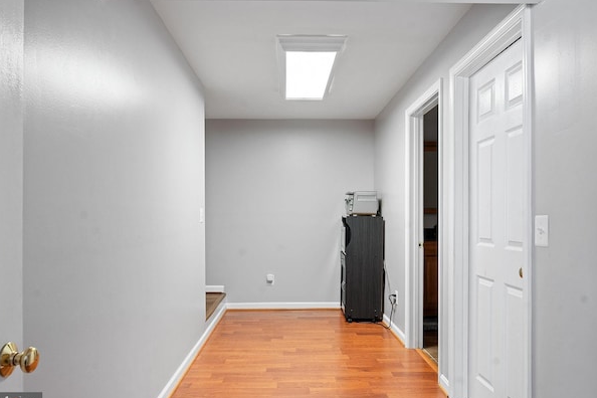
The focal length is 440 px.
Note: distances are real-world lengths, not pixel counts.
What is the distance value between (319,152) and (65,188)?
4.42 m

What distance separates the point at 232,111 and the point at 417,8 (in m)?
3.06

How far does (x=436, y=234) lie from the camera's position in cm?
498

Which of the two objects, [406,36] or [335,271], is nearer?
[406,36]

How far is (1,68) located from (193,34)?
2236 millimetres

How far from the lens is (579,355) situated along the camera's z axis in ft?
5.36

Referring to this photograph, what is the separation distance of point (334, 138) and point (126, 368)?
13.8 feet

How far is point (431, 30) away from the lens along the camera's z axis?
2955mm

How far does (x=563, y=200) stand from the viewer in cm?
174

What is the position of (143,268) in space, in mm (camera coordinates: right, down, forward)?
(-841, 378, 2380)

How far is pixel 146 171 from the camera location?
245 cm

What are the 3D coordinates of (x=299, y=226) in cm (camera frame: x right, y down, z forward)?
(1, 36, 575)

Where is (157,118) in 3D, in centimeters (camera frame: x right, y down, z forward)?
(-86, -49, 267)

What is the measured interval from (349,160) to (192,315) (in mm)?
3010

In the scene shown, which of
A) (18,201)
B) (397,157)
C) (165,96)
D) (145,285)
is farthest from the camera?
(397,157)

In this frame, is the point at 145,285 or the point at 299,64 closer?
the point at 145,285

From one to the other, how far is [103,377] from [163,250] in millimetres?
1027

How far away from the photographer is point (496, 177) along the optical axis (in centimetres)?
247

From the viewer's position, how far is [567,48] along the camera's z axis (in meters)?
1.71

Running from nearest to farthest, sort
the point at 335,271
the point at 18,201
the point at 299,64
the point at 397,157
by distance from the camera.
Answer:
the point at 18,201 < the point at 299,64 < the point at 397,157 < the point at 335,271

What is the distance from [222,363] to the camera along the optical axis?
11.7 ft

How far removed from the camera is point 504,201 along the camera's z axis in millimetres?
2391

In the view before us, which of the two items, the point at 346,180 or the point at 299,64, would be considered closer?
the point at 299,64
